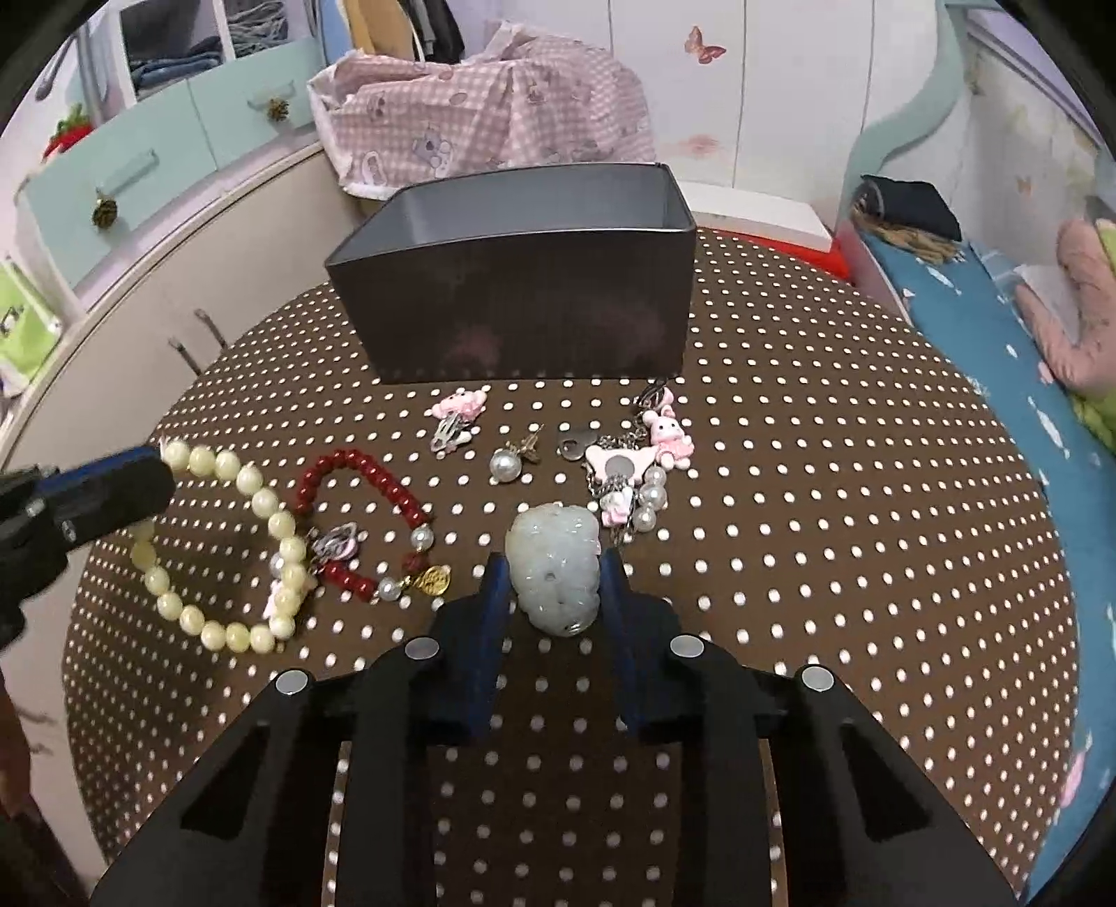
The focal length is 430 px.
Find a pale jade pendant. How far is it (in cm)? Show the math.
Location: (554, 566)
Edge pixels: (553, 503), (553, 635)
Size in pixels = 635 - 503 = 132 px
True size ≈ 4.0 cm
Distance = focal length * true size / size in pixels = 430 * 4.0 / 132 = 13.0 cm
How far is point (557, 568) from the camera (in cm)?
11.8
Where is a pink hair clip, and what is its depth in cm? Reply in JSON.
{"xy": [457, 412], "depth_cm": 17.1}
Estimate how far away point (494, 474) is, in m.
0.153
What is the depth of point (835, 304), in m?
0.203
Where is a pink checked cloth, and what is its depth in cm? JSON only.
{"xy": [488, 105], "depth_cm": 52.0}
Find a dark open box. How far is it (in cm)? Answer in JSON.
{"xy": [515, 293], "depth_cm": 14.9}
